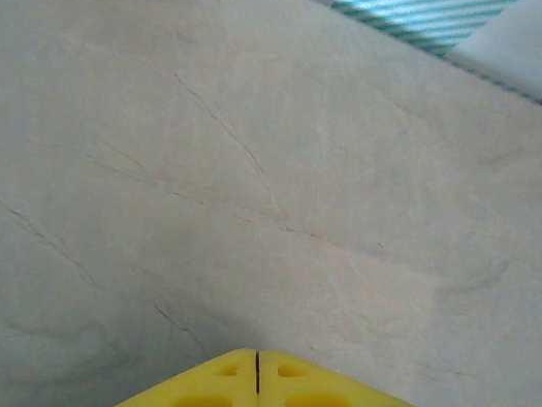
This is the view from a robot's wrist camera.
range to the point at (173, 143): 22.7 centimeters.
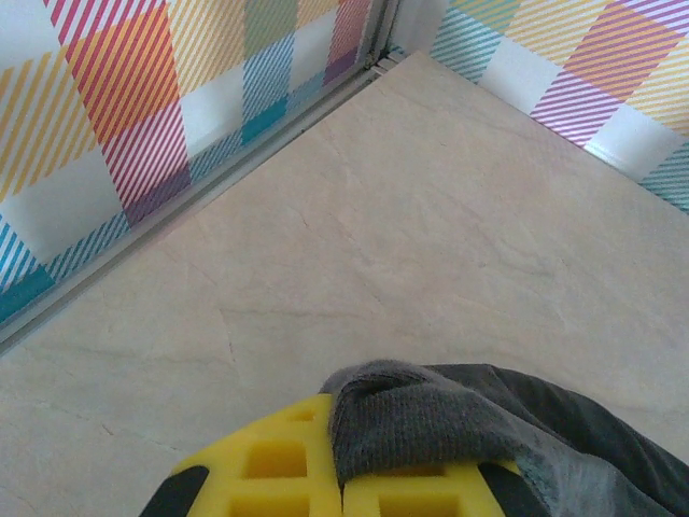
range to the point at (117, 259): 41.9 centimeters.
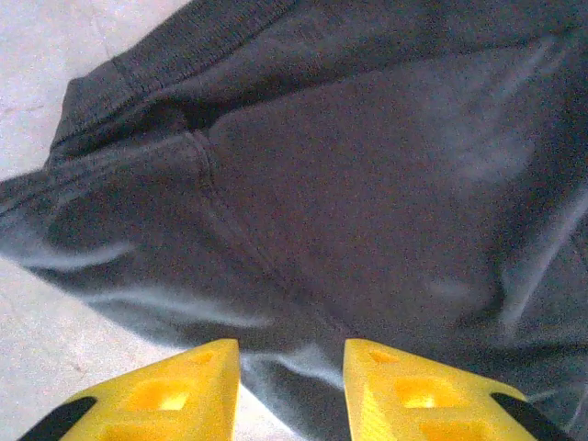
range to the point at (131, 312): 12.5 centimeters.
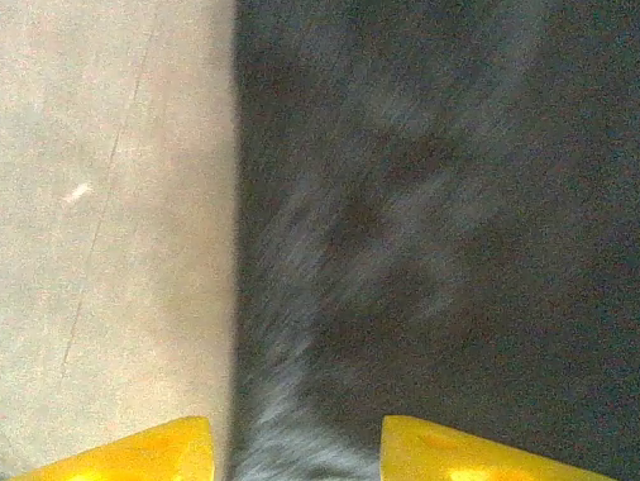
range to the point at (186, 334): 11.0 centimeters.
